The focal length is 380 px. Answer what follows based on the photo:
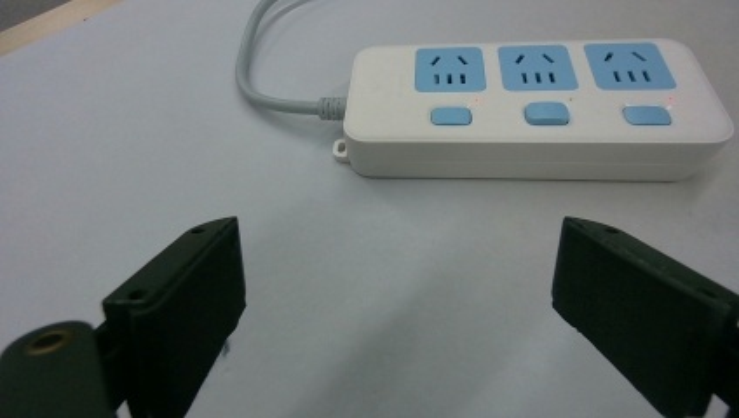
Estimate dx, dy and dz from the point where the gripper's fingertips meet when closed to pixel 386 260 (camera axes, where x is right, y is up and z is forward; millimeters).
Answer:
(-2, -16, 59)

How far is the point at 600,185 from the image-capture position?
0.605ft

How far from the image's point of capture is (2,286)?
0.600ft

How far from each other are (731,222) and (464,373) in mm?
140

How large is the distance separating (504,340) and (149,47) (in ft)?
1.007

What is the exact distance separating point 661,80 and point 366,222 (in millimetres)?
155

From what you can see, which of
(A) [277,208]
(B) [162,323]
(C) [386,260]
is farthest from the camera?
(A) [277,208]

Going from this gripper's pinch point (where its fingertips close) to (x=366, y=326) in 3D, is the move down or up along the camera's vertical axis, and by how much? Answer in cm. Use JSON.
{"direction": "down", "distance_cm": 4.1}

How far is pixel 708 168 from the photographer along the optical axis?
0.184 m

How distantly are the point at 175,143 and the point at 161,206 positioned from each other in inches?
1.76

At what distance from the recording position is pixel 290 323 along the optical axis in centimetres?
16.1

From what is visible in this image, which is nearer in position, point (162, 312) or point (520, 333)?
point (162, 312)

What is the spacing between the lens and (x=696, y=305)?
6.3 cm

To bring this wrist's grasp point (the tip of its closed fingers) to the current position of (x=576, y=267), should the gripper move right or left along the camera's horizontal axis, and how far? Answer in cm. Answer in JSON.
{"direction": "right", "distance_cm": 3.9}

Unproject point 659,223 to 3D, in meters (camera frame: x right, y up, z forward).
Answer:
(0.132, -0.007, 0.171)

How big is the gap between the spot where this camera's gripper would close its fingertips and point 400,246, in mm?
64

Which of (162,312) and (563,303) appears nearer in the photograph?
(162,312)

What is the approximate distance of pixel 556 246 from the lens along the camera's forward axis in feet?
0.556

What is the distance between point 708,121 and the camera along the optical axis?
0.164 m

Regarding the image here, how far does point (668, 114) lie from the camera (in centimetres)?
16.7

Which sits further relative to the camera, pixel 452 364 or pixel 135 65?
pixel 135 65

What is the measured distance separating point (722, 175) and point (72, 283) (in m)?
0.318

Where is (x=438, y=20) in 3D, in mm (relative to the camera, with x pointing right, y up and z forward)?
(49, 134, 267)

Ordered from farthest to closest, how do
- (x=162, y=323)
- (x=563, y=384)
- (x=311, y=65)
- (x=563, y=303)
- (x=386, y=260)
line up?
(x=311, y=65) → (x=386, y=260) → (x=563, y=384) → (x=563, y=303) → (x=162, y=323)

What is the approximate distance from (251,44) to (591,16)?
9.26 inches

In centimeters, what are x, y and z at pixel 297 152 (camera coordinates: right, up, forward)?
(-4.1, 3.2, 21.2)

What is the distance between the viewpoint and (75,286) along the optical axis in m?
0.180
